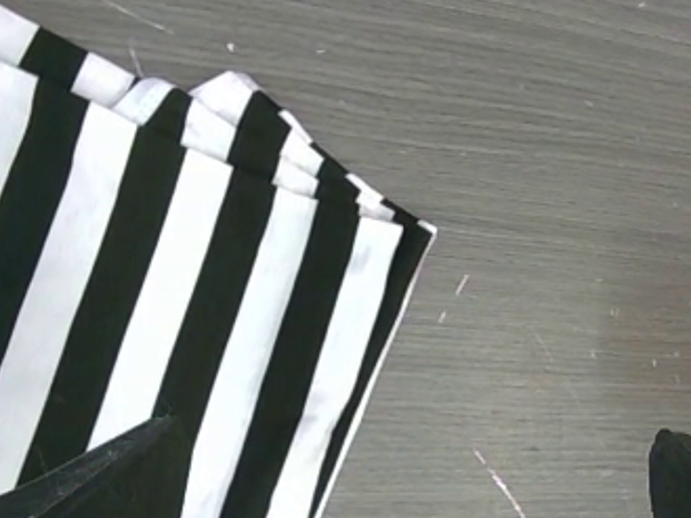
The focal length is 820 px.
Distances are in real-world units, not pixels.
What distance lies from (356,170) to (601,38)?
0.447 ft

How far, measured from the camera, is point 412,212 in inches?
14.19

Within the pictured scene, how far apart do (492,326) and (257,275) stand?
0.108m

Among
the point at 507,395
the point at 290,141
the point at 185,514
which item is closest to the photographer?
the point at 185,514

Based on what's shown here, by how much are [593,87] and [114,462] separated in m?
0.323

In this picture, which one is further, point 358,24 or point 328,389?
point 358,24

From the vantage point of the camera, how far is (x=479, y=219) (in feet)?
1.206

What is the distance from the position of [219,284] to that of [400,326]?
0.079 meters

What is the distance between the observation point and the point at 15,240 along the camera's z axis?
1.038 feet

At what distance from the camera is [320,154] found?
0.346 m

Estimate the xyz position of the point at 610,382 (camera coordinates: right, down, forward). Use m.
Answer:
(0.126, 0.059, 0.378)

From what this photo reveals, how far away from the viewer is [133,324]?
324mm

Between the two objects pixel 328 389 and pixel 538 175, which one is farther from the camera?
pixel 538 175

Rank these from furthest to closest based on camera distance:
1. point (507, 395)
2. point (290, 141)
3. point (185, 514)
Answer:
point (507, 395), point (290, 141), point (185, 514)

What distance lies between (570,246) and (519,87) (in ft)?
0.249

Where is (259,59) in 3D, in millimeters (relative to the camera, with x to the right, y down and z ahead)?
(-34, -80, 349)

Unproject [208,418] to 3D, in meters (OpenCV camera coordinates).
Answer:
(-0.053, 0.063, 0.327)

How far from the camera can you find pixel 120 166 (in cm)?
32.3

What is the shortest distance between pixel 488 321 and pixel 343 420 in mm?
80

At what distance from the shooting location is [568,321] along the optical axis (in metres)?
0.375

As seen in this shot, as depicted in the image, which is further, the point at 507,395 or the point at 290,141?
the point at 507,395

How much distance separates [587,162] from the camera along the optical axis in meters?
0.381

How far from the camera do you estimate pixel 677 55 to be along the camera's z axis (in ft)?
1.298
